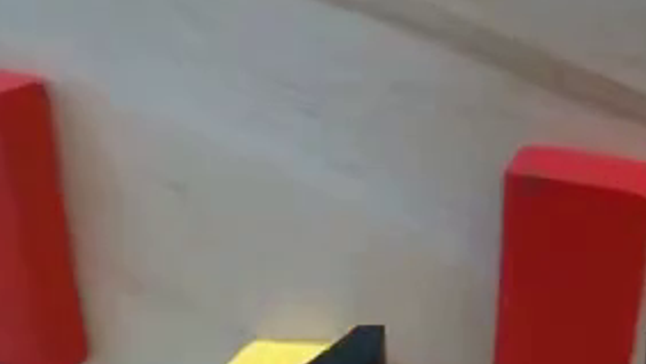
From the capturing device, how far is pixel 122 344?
0.680ft

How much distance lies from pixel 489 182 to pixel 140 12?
0.082 m

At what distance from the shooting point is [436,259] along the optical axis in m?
0.150

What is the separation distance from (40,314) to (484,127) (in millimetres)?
125

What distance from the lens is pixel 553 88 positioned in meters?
0.126

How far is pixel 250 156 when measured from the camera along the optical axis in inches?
6.48

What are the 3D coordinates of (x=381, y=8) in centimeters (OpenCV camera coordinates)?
(1.1, -3.2, 13.8)

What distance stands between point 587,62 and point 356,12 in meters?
0.044

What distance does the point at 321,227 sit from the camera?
0.162 metres

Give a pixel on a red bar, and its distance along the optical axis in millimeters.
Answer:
(564,344), 129 millimeters

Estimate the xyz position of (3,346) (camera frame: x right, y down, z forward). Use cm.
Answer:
(-8.1, 4.3, 20.6)

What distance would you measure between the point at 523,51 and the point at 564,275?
0.040 meters

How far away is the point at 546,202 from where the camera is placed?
12.1 centimetres

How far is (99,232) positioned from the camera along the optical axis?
19.6 cm

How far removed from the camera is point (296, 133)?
0.513ft

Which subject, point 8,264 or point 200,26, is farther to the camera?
point 8,264

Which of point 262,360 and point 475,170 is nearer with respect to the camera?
point 475,170

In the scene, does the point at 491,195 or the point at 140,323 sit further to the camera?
the point at 140,323
